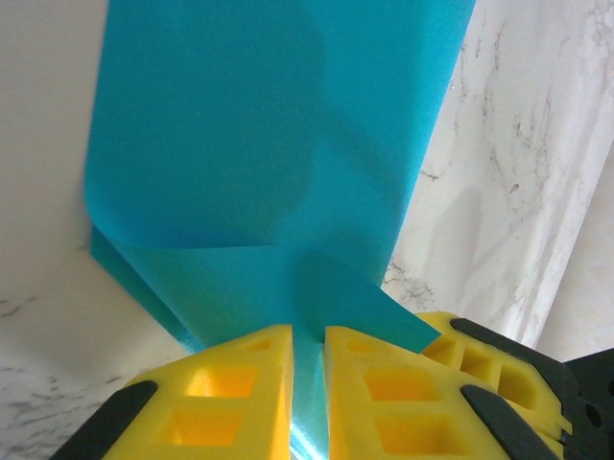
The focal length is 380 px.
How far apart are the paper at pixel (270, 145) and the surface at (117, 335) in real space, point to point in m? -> 0.047 metres or so.
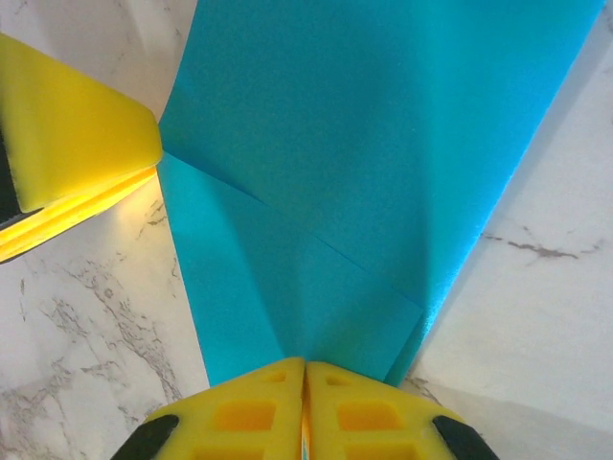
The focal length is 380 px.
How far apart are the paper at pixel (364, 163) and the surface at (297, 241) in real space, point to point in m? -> 0.025 metres or so.
